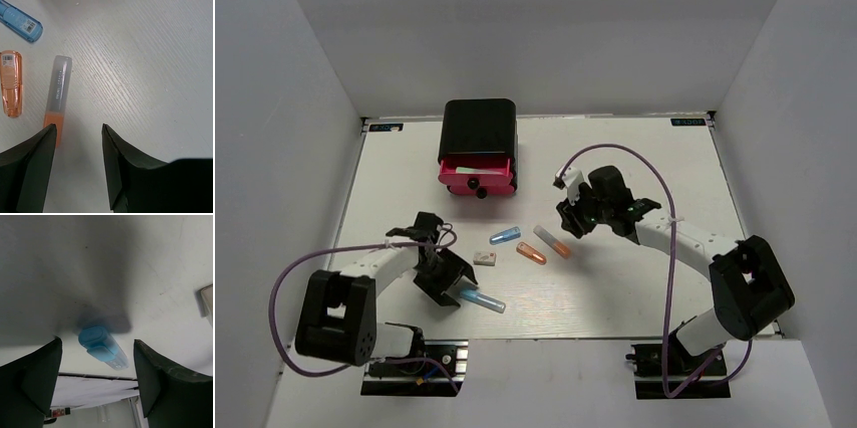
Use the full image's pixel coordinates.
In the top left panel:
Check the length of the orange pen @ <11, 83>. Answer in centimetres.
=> 8.5 centimetres
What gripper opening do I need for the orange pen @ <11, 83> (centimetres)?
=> 2.6 centimetres
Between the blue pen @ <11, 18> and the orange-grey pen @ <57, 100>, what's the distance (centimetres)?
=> 11.8 centimetres
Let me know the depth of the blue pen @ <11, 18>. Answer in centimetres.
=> 21.8 centimetres
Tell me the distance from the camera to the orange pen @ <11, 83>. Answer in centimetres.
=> 22.1 centimetres
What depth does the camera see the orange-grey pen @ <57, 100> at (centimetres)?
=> 21.9 centimetres
